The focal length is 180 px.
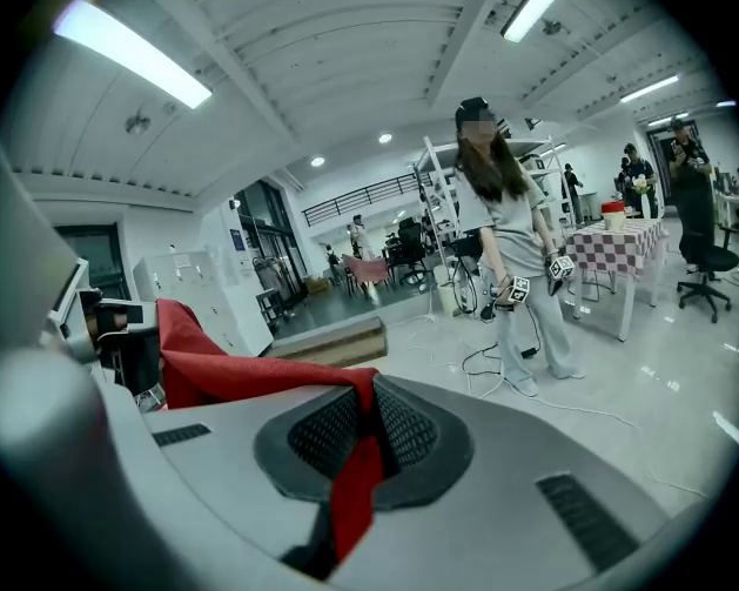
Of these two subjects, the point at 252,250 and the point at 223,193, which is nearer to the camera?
the point at 223,193

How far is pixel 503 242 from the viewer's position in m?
0.62

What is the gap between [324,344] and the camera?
206.2cm

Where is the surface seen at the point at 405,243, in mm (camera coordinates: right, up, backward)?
(654, 930, -3068)

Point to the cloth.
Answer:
(234, 374)

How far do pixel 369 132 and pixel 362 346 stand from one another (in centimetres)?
259.8

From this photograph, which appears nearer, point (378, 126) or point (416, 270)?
point (378, 126)

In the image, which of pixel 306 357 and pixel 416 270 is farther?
pixel 416 270

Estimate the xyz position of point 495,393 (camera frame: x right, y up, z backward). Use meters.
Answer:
(0.761, -0.599, -0.865)

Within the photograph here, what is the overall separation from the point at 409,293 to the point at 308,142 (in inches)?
95.65

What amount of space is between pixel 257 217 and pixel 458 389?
5598 millimetres

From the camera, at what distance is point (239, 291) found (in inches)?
83.15

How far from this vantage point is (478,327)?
5.161 ft

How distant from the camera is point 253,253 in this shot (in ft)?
12.15

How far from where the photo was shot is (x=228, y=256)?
99.62 inches

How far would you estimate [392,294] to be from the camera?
8.964 ft

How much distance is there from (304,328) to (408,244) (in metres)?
2.23

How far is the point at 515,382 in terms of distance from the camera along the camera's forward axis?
0.83 metres
